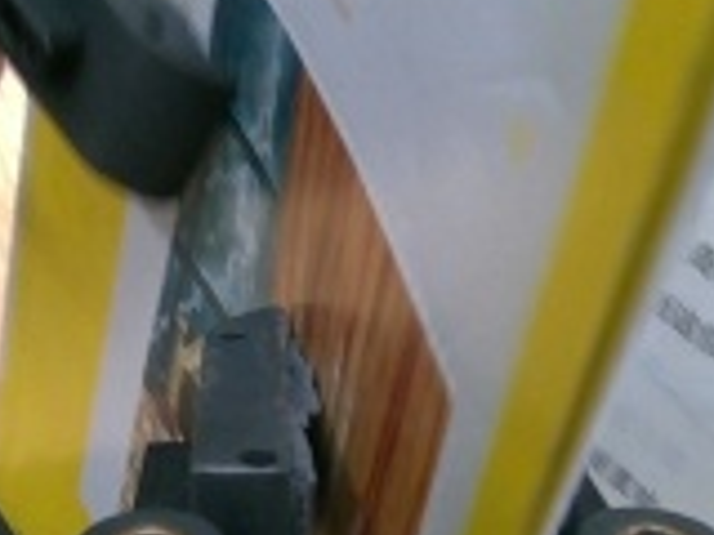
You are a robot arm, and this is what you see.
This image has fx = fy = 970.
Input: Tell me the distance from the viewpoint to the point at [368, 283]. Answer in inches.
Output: 3.2 in
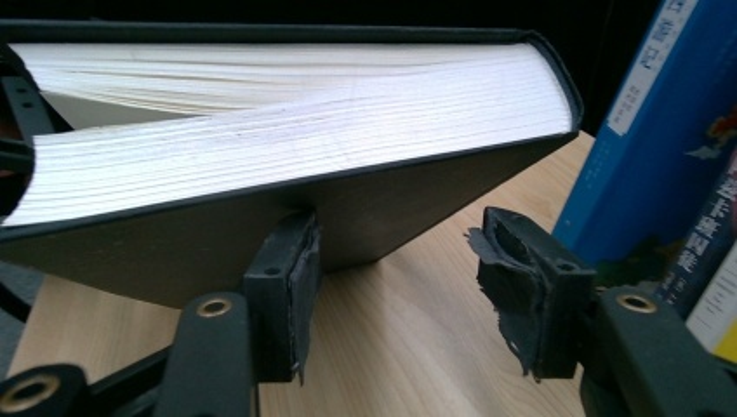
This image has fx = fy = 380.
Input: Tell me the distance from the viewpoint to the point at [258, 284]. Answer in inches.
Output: 2.8 in
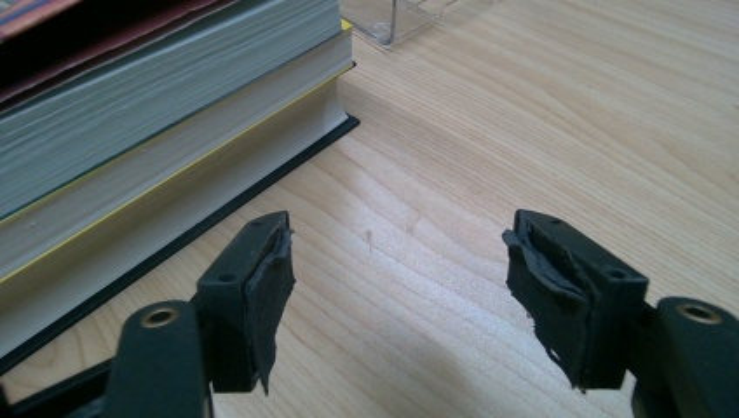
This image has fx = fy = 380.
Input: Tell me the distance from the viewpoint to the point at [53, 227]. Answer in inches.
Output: 4.0 in
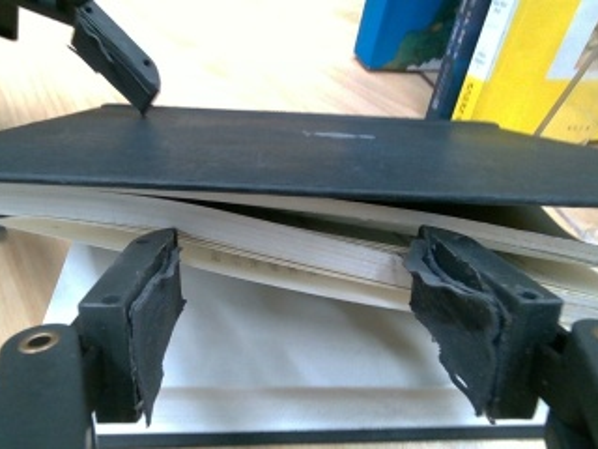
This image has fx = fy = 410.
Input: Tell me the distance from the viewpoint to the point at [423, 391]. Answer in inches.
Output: 6.4 in
